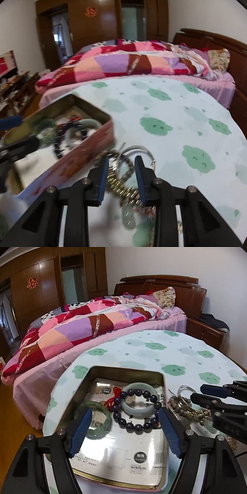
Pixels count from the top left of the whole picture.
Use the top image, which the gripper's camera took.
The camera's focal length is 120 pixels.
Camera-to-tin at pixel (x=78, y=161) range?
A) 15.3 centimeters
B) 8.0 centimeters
A)

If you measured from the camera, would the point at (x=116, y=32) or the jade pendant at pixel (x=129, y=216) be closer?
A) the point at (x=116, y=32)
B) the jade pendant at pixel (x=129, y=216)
B)

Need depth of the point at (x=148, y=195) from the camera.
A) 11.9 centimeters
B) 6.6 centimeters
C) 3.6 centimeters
B)

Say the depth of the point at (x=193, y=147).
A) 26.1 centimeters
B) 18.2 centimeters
B)

